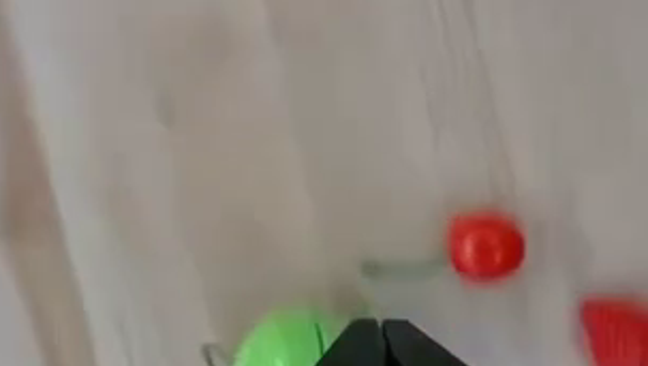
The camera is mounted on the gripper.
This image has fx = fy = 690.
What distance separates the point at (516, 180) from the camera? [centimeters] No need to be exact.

Depth: 24 centimeters.

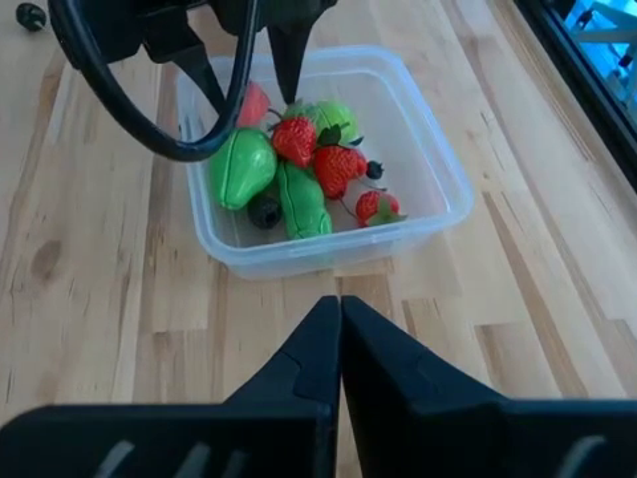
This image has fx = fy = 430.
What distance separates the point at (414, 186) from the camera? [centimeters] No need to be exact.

Depth: 32 centimeters.

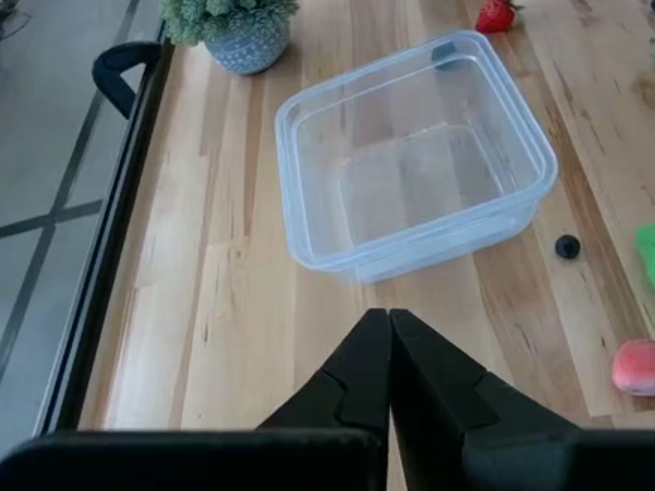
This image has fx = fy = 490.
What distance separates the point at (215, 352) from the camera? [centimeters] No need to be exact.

Depth: 36 centimeters.

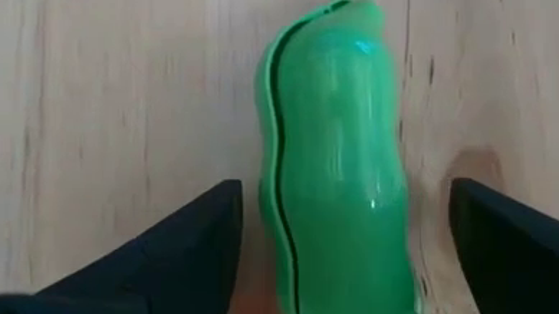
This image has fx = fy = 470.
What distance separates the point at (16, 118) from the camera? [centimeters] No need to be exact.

Depth: 13 centimeters.

